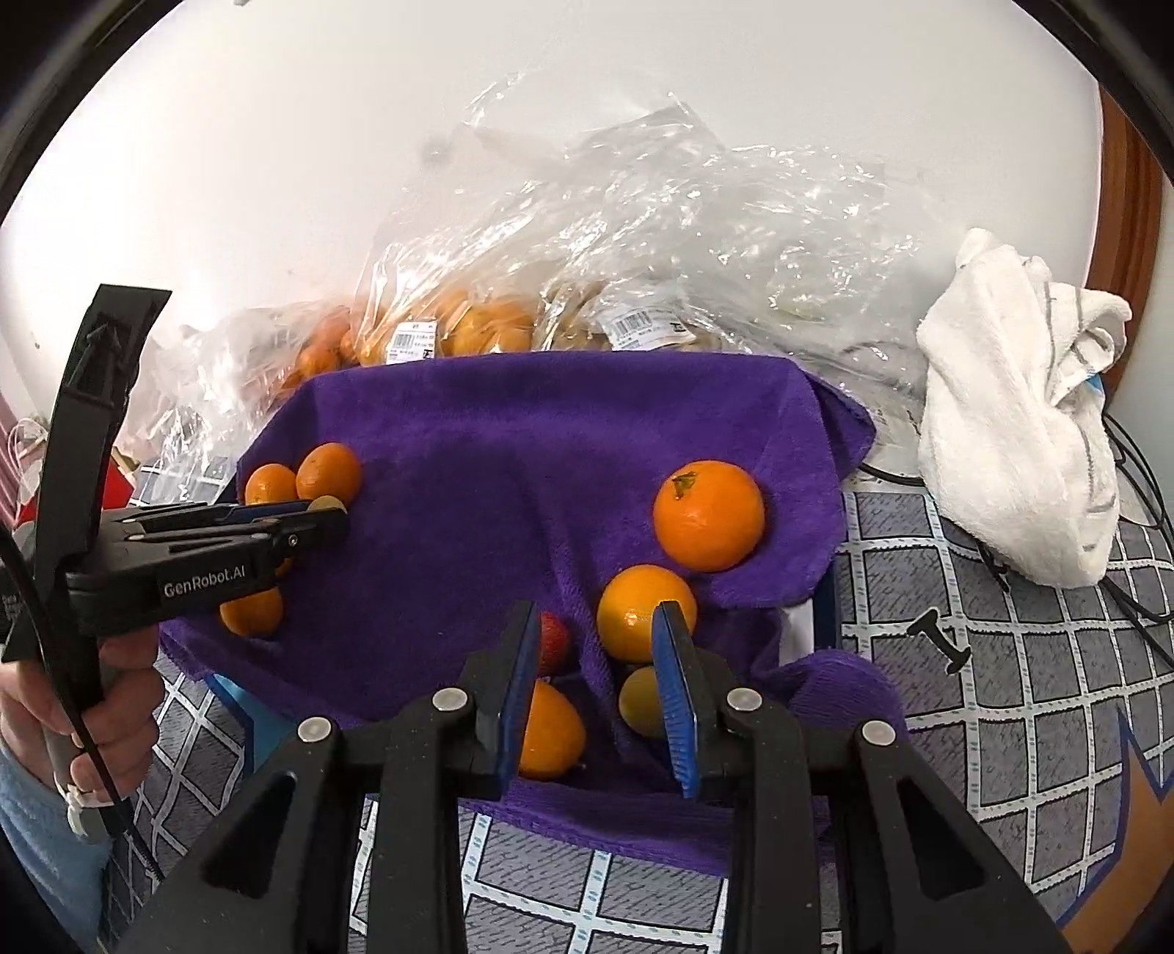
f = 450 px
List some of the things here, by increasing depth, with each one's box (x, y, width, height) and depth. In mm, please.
1. orange fruit: [519, 680, 67, 101]; 118 mm
2. yellow-green fruit: [619, 666, 47, 73]; 127 mm
3. orange fruit: [597, 564, 100, 100]; 143 mm
4. red fruit: [538, 612, 34, 65]; 150 mm
5. orange fruit: [653, 460, 112, 112]; 155 mm
6. orange fruit: [296, 443, 66, 63]; 217 mm
7. purple towel: [164, 352, 709, 518]; 226 mm
8. clear plastic bag: [355, 80, 576, 339]; 267 mm
9. orange fruit: [296, 341, 44, 39]; 341 mm
10. orange fruit: [310, 306, 41, 44]; 356 mm

